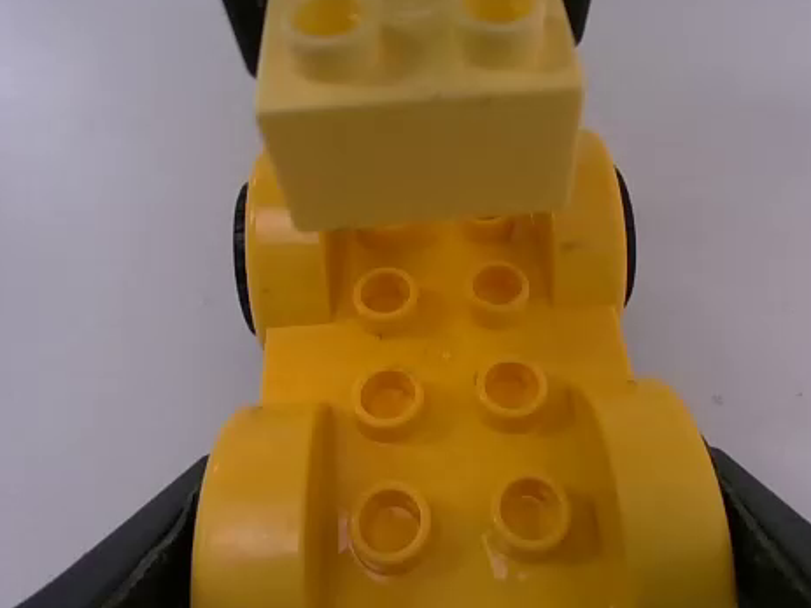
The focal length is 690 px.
Report the horizontal and vertical correction that brings the gripper in line with the block near (424, 146). No need to be exact.
0.00 m to the left and 0.05 m up
Along the viewing direction, how far away is the car near (447, 346)? No need to be exact.
0.10 m
